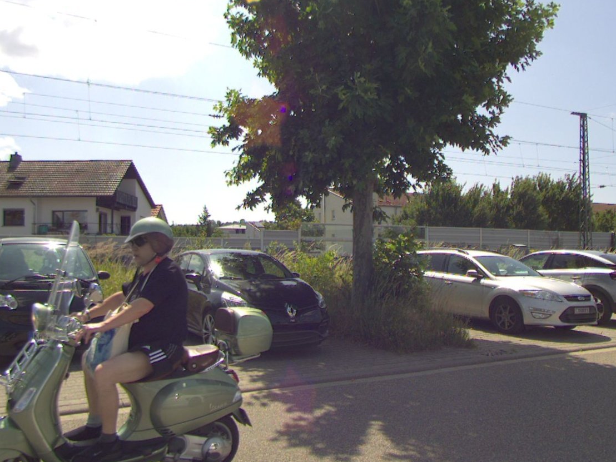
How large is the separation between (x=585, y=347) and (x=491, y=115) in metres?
3.77

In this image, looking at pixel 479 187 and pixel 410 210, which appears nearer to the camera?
pixel 410 210

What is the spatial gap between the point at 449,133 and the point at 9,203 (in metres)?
43.3

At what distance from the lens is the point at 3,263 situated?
781 cm

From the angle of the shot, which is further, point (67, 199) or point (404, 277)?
point (67, 199)

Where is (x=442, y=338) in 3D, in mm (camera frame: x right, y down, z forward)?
(2034, 1571, 8292)

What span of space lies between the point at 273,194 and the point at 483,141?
4234mm

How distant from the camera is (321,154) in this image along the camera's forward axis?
8.09 metres

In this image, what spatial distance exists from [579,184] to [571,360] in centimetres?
4216

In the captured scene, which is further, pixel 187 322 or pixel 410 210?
pixel 410 210

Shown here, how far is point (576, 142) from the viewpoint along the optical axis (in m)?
45.0

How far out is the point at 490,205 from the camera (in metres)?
47.0

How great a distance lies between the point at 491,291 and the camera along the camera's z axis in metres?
10.2

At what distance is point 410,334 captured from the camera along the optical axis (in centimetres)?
813

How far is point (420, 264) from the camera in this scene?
407 inches

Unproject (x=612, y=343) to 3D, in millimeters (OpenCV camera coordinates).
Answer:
(4925, 1748, 8922)

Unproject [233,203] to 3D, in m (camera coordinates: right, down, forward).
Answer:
(-1.36, -0.48, 10.02)

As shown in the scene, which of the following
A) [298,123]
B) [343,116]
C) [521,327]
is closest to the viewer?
[343,116]

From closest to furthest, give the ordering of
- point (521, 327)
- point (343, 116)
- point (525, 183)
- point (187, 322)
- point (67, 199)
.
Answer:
point (187, 322), point (343, 116), point (521, 327), point (67, 199), point (525, 183)

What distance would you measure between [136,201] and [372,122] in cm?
4452

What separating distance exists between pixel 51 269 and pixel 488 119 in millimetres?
6961

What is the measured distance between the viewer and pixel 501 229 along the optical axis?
42073 millimetres

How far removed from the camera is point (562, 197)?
50016 mm
